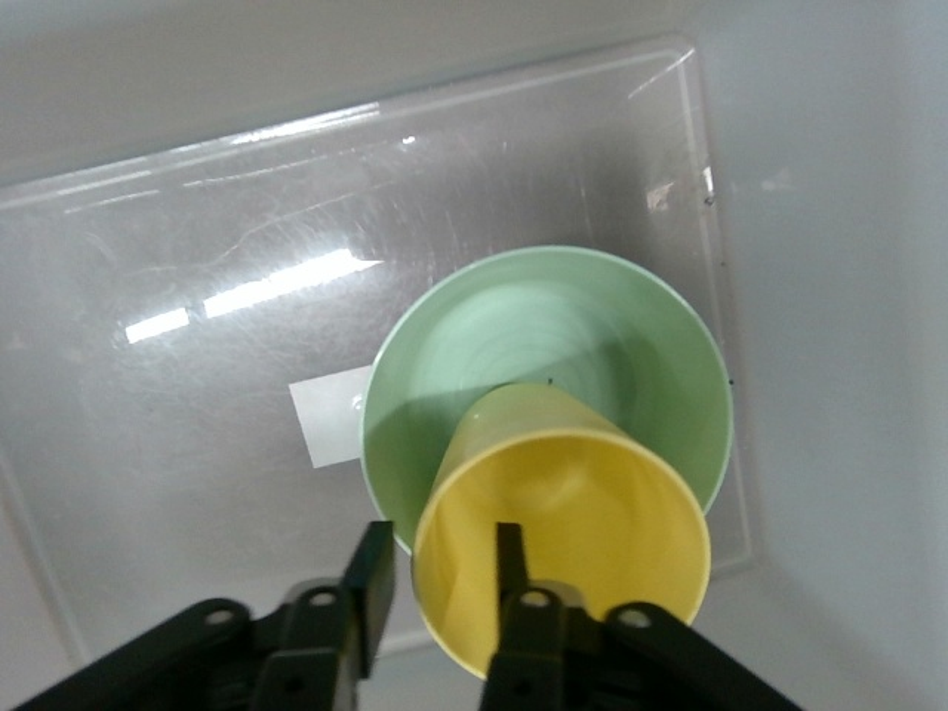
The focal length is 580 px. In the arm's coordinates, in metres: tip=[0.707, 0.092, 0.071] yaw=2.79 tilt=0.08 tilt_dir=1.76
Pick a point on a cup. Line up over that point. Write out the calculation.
Cup: pixel (613, 525)
Spot straight below the gripper: (442, 578)
Gap right in the image ≈ 0.058 m
Gap up in the image ≈ -0.001 m
Image right, in the arm's axes = (cos(yaw), sin(yaw)) = (cos(2.79), sin(2.79)) = (-0.939, 0.344)
Image up, in the arm's axes = (-sin(yaw), cos(yaw)) = (-0.344, -0.939)
Move = gap right × image right + gap up × image up = 0.058 × (-0.939, 0.344) + (-0.001) × (-0.344, -0.939) = (-0.054, 0.021) m
Goal = tip + move = (0.707, 0.092) + (-0.054, 0.021) = (0.653, 0.113) m
Distance to move = √((-0.054)² + 0.021²) = 0.058 m
Lined up before the move (within 0.02 m)? 0.058 ≥ 0.02, so no
